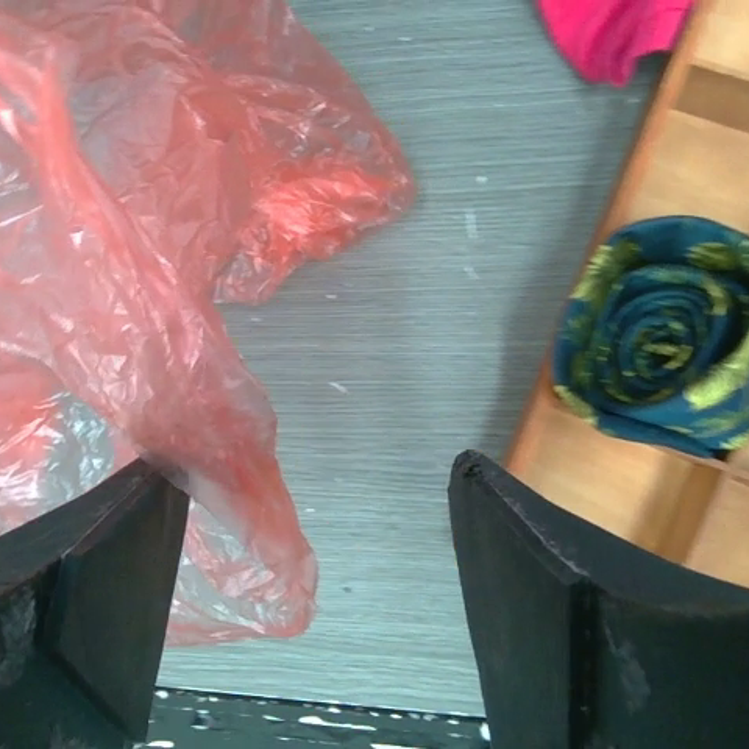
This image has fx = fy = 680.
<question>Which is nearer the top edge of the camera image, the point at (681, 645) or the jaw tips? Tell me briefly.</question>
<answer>The jaw tips are closer to the top edge than the point at (681, 645).</answer>
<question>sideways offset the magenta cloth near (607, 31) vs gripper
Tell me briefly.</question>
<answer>Probably 14.4 centimetres right.</answer>
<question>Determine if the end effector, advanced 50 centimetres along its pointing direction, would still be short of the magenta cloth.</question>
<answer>no</answer>
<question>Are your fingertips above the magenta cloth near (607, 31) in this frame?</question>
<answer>No.</answer>
